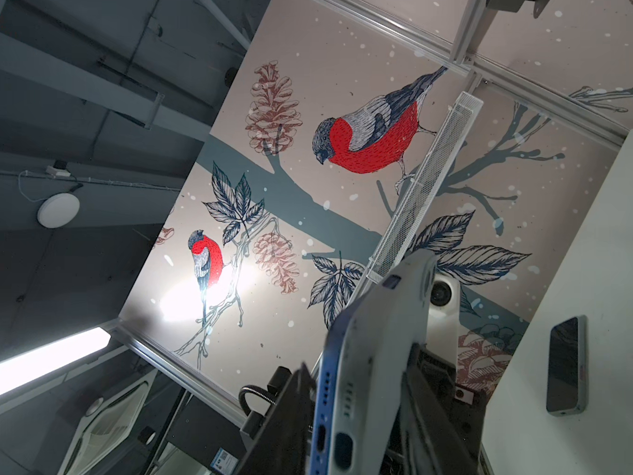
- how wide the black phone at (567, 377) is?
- 6.4cm.
